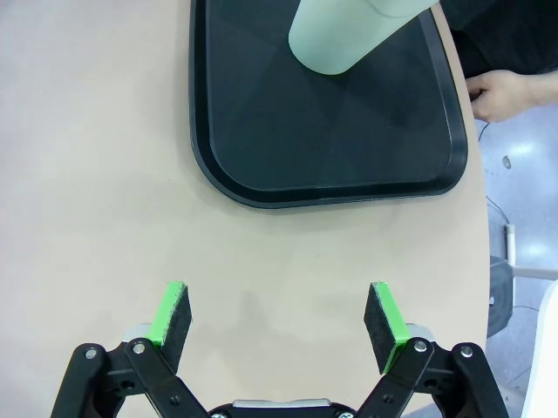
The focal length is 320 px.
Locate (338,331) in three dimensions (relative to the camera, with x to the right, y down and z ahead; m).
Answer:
(0.052, 0.103, 0.264)

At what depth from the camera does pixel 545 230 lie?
60.03 inches

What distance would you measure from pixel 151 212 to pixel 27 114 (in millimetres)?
155

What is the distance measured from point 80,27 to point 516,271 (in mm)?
1843

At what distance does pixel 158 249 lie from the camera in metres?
0.23

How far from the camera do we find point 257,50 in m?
0.25

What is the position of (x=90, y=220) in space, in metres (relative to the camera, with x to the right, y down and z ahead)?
(-0.150, 0.004, 0.219)

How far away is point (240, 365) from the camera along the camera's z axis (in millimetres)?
242

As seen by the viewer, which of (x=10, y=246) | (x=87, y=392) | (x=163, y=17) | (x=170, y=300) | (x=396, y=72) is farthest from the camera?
(x=396, y=72)

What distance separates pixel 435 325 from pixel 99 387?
1.023ft

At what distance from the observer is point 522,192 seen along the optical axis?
4.819 feet

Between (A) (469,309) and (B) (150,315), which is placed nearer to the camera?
(B) (150,315)

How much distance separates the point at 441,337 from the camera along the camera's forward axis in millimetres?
292

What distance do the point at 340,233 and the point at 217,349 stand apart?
0.466 feet

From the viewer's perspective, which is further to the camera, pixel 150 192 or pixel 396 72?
pixel 396 72

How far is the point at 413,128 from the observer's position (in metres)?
0.29

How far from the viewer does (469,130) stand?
1.020ft
